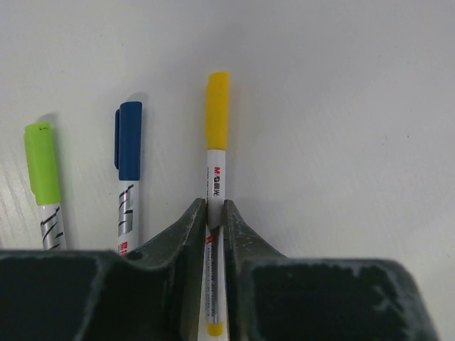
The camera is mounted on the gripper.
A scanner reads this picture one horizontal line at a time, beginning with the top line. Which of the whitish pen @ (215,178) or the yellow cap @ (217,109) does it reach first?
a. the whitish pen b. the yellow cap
b.
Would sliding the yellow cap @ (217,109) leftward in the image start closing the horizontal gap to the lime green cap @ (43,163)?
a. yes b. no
a.
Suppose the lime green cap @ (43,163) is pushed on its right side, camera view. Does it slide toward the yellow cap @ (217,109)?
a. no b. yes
a.
